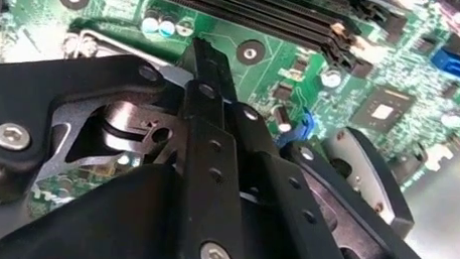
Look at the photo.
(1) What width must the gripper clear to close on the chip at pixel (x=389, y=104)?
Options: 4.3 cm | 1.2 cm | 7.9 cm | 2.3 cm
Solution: 2.3 cm
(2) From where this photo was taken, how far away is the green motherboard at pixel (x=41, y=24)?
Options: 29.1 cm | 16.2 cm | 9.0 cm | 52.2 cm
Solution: 16.2 cm
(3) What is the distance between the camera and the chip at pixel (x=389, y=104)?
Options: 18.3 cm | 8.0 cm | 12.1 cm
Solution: 18.3 cm
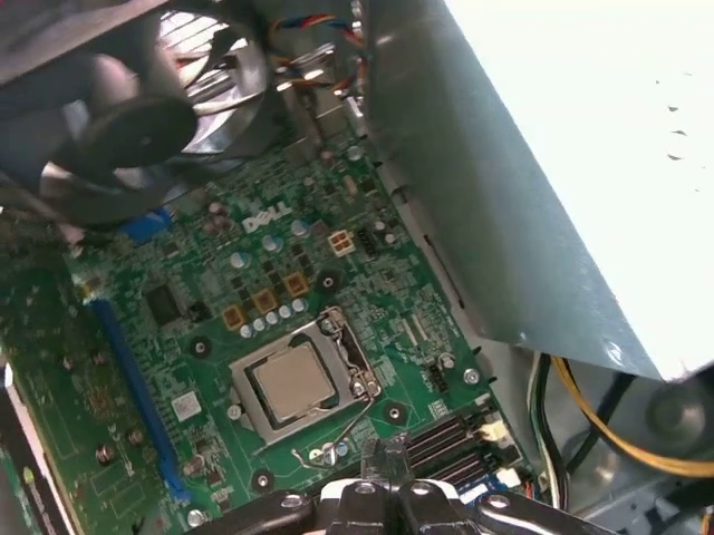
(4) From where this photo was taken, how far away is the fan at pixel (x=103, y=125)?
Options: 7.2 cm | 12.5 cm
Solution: 12.5 cm
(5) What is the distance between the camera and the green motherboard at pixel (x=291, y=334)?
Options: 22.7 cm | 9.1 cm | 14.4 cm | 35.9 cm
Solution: 22.7 cm
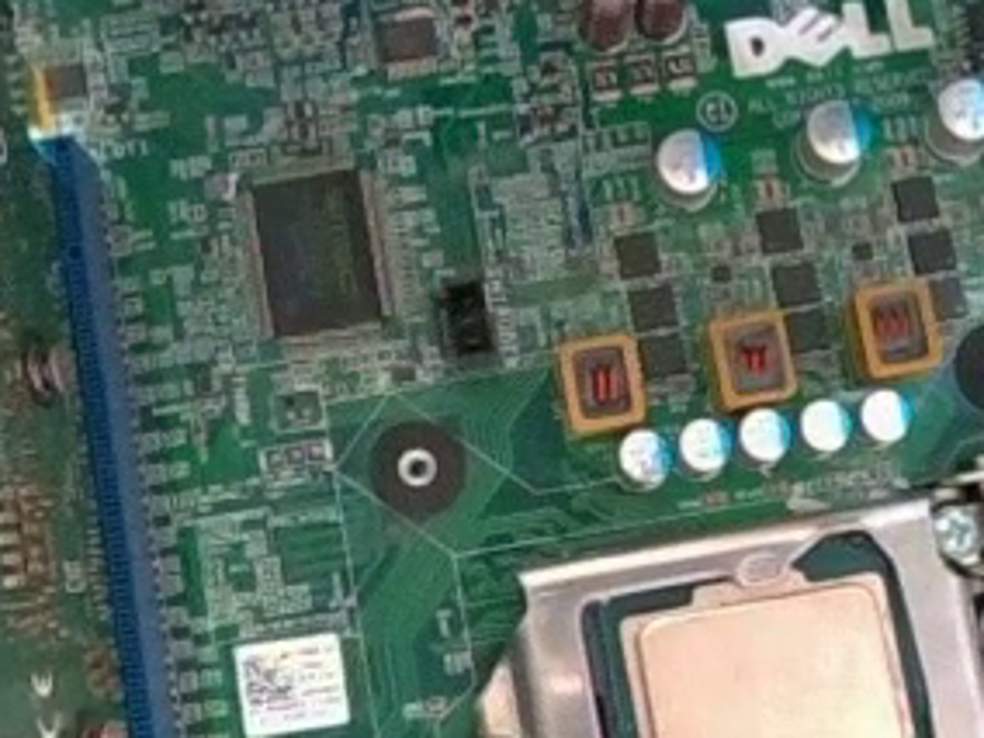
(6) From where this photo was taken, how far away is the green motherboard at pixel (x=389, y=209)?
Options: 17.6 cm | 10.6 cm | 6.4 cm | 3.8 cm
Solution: 17.6 cm
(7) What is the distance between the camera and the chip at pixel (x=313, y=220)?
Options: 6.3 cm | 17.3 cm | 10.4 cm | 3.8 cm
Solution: 17.3 cm
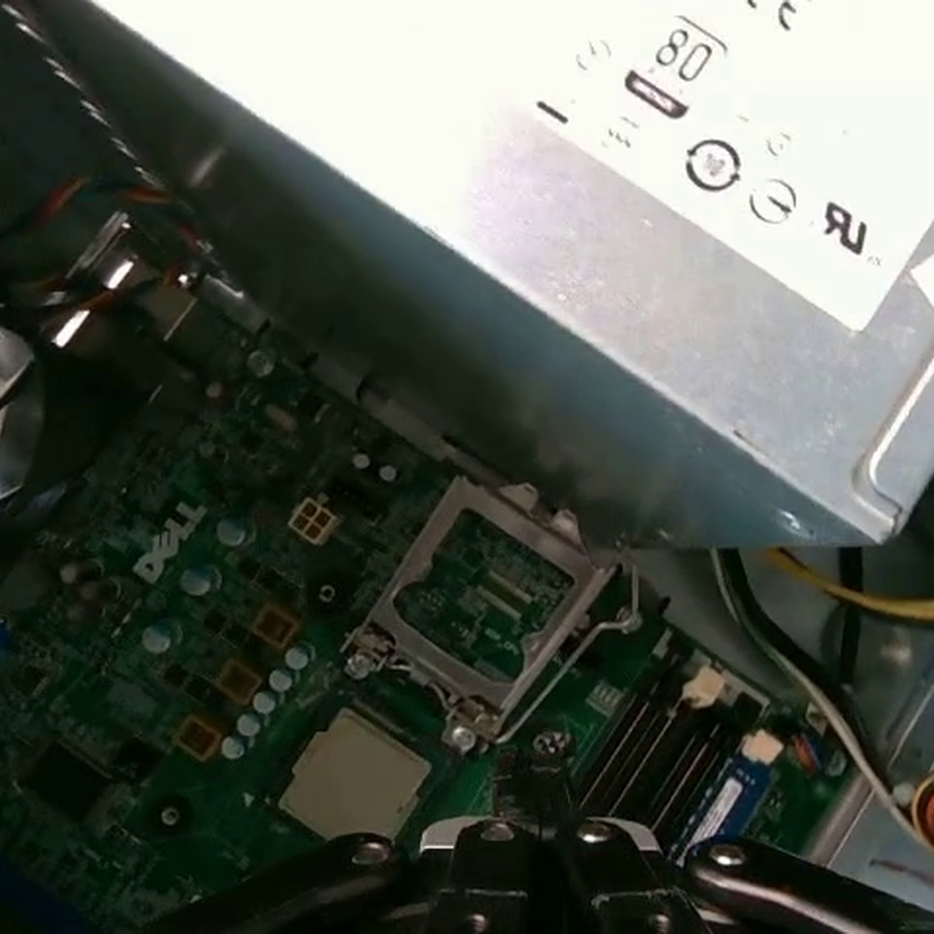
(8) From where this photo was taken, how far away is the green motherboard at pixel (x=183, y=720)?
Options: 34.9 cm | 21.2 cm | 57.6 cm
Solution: 21.2 cm
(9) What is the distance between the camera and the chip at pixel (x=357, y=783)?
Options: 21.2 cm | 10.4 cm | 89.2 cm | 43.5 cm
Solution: 21.2 cm
